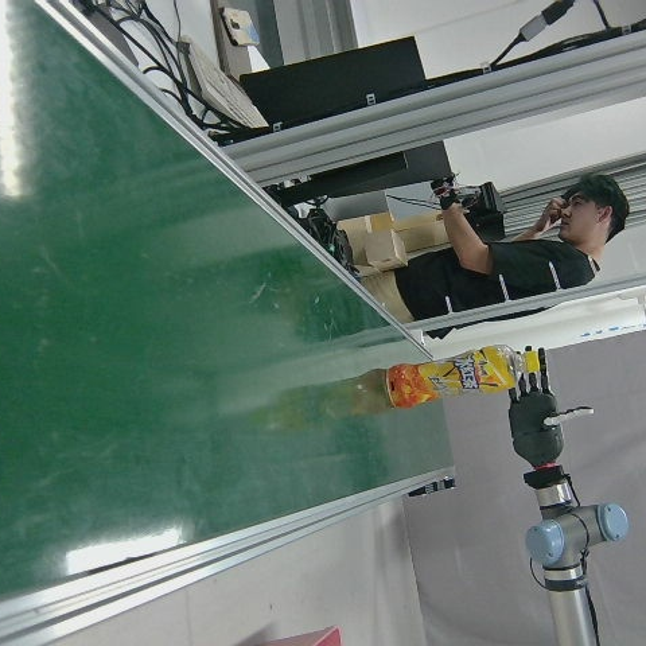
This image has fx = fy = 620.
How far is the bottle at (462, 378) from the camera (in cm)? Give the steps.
True span ≈ 6.2 cm
Edge pixels: (459, 355), (465, 393)
Apparent span = √((465 − 459)² + (393 − 355)²) = 38 px
Distance from the camera = focal length × true span ÷ apparent span = 620 × 6.2 ÷ 38 = 101.2 cm
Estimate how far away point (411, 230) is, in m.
2.245
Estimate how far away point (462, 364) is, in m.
0.989
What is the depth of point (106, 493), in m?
0.252
